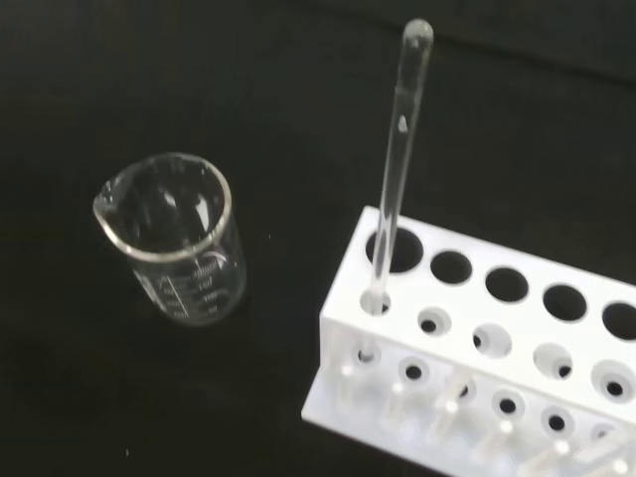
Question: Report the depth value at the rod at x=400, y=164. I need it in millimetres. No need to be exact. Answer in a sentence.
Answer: Seen from the camera, the rod at x=400, y=164 lies at a depth of 213 millimetres.

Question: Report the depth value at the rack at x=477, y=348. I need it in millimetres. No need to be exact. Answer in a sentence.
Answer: Seen from the camera, the rack at x=477, y=348 lies at a depth of 304 millimetres.

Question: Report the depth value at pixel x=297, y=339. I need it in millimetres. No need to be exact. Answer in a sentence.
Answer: Seen from the camera, pixel x=297, y=339 lies at a depth of 385 millimetres.

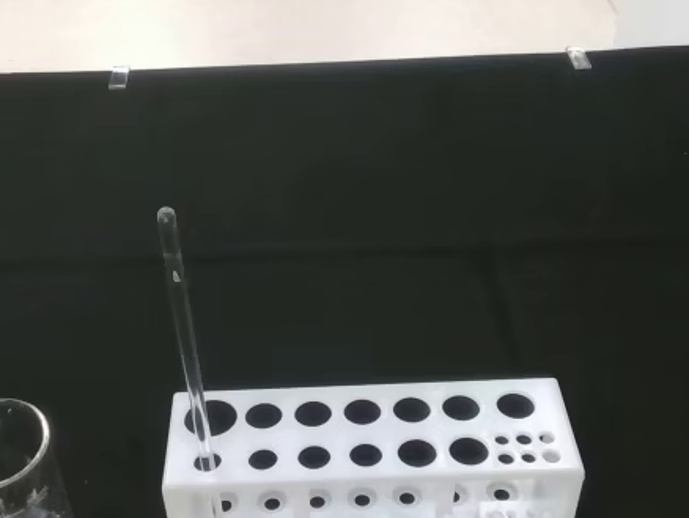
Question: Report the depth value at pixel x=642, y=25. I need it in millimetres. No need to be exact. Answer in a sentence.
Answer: Seen from the camera, pixel x=642, y=25 lies at a depth of 1831 millimetres.

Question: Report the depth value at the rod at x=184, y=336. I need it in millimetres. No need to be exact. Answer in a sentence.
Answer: Seen from the camera, the rod at x=184, y=336 lies at a depth of 470 millimetres.

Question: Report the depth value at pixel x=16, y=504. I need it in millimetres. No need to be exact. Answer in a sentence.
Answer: Seen from the camera, pixel x=16, y=504 lies at a depth of 513 millimetres.

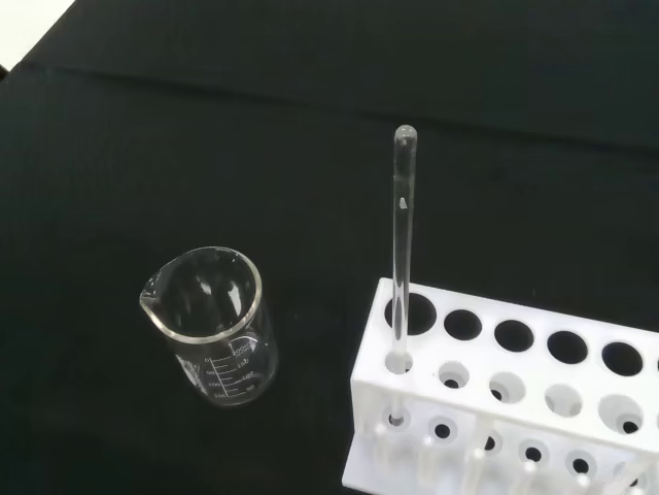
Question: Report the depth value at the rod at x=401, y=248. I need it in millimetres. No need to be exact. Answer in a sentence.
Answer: Seen from the camera, the rod at x=401, y=248 lies at a depth of 275 millimetres.

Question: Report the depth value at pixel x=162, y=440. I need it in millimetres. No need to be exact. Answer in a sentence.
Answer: Seen from the camera, pixel x=162, y=440 lies at a depth of 421 millimetres.

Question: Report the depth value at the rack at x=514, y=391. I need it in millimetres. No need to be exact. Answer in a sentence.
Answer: Seen from the camera, the rack at x=514, y=391 lies at a depth of 345 millimetres.

